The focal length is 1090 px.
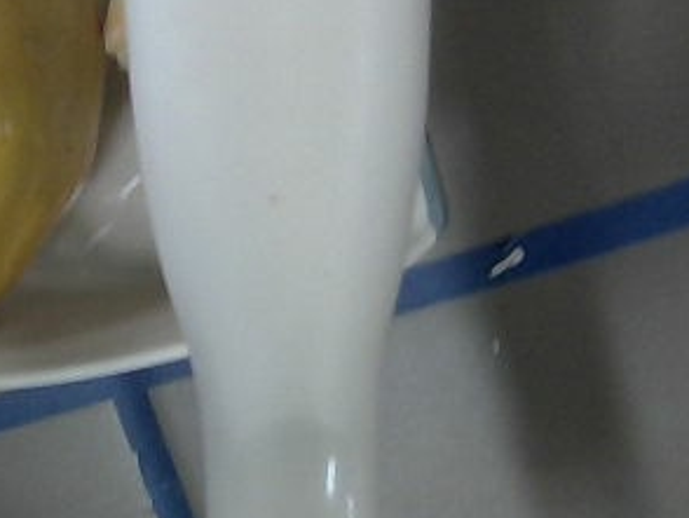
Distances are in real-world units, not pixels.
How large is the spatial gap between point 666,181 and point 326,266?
0.121 metres

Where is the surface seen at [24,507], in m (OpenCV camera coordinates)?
(-0.086, 0.067, 0.283)

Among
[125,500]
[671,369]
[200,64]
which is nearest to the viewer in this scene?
[200,64]

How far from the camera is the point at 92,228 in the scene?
0.252 meters

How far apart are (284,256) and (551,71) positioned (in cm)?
11.6

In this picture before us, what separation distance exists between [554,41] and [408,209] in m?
0.099

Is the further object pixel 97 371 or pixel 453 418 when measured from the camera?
pixel 453 418

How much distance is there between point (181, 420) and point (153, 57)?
14.2 centimetres

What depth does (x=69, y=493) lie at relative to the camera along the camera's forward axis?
280 mm

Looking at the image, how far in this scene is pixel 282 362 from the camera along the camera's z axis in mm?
145

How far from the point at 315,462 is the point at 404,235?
0.112 ft

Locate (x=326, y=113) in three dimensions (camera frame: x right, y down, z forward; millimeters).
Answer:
(-2, -19, 143)

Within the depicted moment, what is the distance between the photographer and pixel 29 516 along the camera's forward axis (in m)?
0.283

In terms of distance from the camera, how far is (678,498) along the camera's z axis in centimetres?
25.7

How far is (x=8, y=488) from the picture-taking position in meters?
0.282

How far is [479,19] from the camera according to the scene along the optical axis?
0.240 m

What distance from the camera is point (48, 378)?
0.224 metres

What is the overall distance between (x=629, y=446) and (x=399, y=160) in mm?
133

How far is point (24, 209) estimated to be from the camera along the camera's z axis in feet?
0.703

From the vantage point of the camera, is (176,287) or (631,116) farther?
(631,116)

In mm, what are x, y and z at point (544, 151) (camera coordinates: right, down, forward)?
(42, -23, 244)

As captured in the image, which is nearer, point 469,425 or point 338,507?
point 338,507

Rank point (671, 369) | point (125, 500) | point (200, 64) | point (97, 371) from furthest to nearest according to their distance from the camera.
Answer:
1. point (125, 500)
2. point (671, 369)
3. point (97, 371)
4. point (200, 64)
